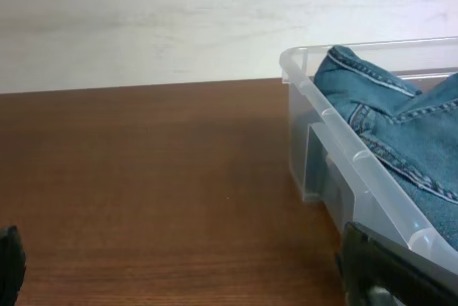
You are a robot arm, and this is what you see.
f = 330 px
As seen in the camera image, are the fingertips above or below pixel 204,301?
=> The fingertips appear above pixel 204,301 in the camera image.
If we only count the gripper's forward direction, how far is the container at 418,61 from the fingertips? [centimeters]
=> 26.4 cm in the pointing direction.
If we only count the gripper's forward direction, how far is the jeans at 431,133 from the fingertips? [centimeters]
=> 16.4 cm in the pointing direction.
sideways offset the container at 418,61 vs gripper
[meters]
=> Close to 0.245 m right.
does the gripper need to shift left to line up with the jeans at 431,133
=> Nope
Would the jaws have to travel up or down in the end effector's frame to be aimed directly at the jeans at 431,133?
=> It's down.
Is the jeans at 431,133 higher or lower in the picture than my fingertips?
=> The jeans at 431,133 is higher in the picture.
